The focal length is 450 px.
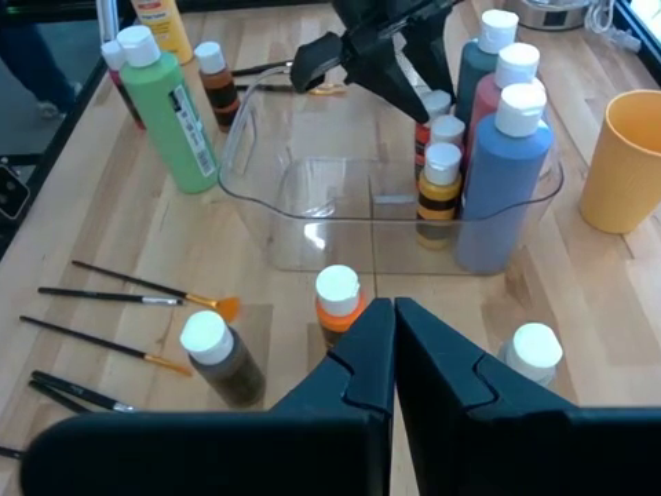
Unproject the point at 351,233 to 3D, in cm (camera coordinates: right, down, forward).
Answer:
(1.7, -1.1, 34.4)

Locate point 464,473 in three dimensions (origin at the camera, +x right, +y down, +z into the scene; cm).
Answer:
(1.9, 3.1, 6.1)

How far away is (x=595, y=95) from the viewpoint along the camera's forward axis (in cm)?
51.3

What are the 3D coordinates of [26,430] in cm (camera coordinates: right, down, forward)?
(-22.8, 13.7, 34.9)

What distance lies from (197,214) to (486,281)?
0.953 ft

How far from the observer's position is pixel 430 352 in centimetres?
7.6

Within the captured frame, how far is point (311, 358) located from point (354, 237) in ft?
0.34

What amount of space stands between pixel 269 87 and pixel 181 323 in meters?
0.34

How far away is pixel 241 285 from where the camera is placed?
406mm

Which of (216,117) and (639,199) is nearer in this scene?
(639,199)

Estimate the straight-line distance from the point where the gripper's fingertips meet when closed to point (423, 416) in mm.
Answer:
32

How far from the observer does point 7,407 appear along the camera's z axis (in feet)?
1.18

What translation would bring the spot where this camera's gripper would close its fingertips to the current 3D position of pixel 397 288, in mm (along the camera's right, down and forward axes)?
(41, 18, 279)

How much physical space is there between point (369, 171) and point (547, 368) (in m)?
0.29

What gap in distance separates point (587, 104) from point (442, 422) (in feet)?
1.83

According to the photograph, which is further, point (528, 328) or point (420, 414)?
point (528, 328)

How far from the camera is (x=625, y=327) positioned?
0.34 meters

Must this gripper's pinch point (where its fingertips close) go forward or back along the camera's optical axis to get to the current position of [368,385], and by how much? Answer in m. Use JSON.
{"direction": "back", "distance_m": 0.044}

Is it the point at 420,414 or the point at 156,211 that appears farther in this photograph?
the point at 156,211

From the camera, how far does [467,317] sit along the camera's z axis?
362 millimetres

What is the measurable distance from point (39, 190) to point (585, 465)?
587 millimetres

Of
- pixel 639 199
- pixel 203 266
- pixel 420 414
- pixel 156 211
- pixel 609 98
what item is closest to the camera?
pixel 420 414

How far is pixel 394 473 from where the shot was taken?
11.83 inches

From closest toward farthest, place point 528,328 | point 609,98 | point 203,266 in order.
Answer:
point 528,328, point 203,266, point 609,98

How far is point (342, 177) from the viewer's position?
47.5cm

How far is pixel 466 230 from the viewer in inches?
12.99

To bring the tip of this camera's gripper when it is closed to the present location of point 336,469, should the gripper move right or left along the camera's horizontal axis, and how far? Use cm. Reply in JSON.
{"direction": "left", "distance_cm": 1.7}
